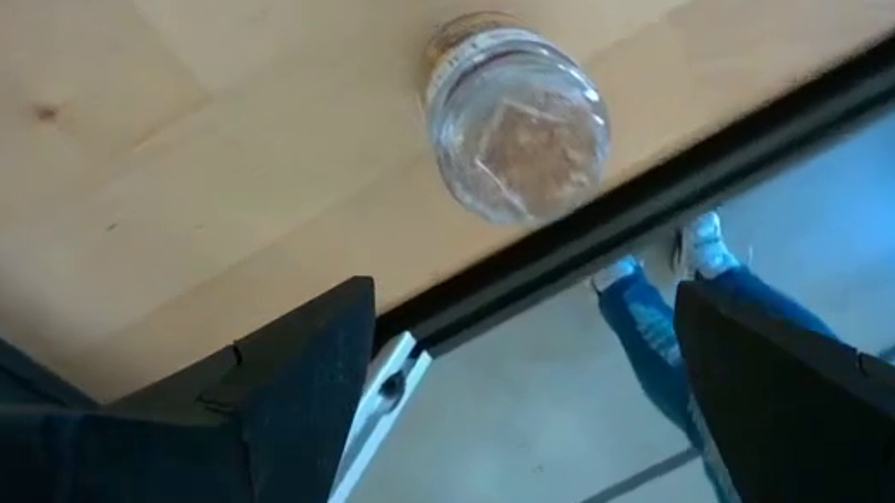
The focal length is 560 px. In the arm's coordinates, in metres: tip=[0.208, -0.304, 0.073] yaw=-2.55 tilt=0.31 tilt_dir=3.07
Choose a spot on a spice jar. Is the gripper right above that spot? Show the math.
Spice jar: at (513, 105)
Going straight down, the gripper lands at: (491, 240)
Offset right in the image ≈ 0.005 m
Offset up in the image ≈ 0.032 m
Image right, in the arm's axes = (cos(yaw), sin(yaw)) = (cos(-2.55), sin(-2.55)) = (-0.830, -0.558)
Image up, in the arm's axes = (-sin(yaw), cos(yaw)) = (0.558, -0.830)
Move = offset right · image right + offset up · image up = 0.005 · (-0.830, -0.558) + 0.032 · (0.558, -0.830) = (0.014, -0.029) m
Goal = tip + move = (0.208, -0.304) + (0.014, -0.029) = (0.222, -0.333) m
Distance to move = √(0.014² + (-0.029)²) = 0.032 m
Lined up (within 0.02 m)? 0.032 ≥ 0.02, so no
